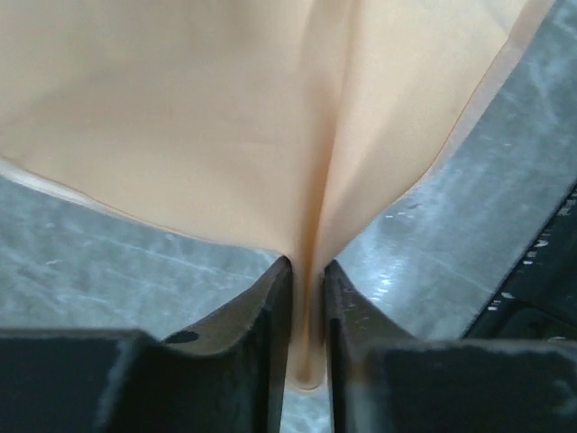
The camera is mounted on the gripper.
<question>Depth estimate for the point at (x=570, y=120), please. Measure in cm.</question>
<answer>About 20.0 cm.</answer>
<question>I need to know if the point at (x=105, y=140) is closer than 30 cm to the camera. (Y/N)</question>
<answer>Y.</answer>
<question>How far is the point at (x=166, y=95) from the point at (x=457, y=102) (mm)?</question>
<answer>About 153 mm.</answer>
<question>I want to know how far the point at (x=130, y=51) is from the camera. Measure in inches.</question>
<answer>About 8.1 in.</answer>
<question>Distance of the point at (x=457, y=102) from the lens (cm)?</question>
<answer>About 19.8 cm.</answer>
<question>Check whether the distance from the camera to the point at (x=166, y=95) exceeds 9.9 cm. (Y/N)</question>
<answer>Y.</answer>
